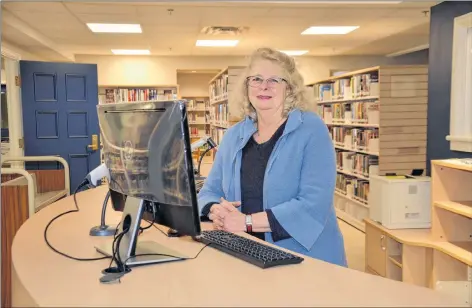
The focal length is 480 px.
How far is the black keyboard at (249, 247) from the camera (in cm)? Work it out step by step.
Edges: (201, 231), (296, 263)
Real size ≈ 31.2 cm
Size in pixels = √((296 − 201)² + (263 − 231)²) = 100 px
Distance from the camera = focal length × real size ÷ size in pixels = 480 × 31.2 ÷ 100 = 149.8 cm
